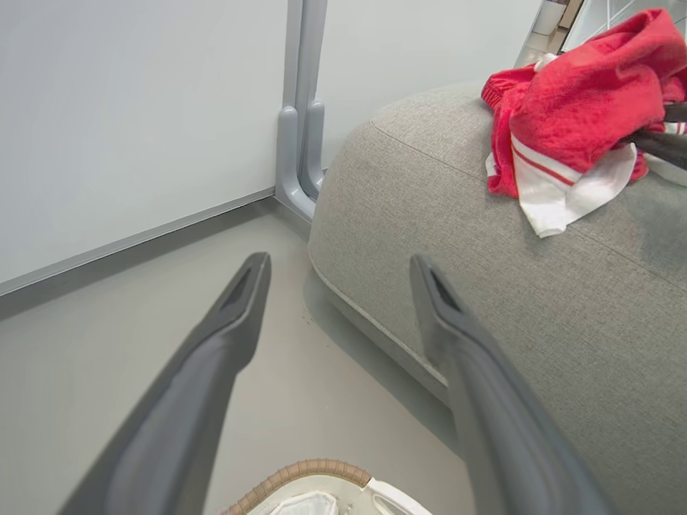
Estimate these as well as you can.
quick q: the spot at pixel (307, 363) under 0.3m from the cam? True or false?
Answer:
false
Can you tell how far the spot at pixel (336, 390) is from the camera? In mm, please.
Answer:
It's 515mm away.
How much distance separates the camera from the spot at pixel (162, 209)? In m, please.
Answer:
The spot at pixel (162, 209) sits about 0.594m away.
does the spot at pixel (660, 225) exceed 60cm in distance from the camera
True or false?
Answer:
false
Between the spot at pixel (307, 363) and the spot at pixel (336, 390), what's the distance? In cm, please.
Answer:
approx 6.3cm
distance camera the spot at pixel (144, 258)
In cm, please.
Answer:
64.2cm, roughly.
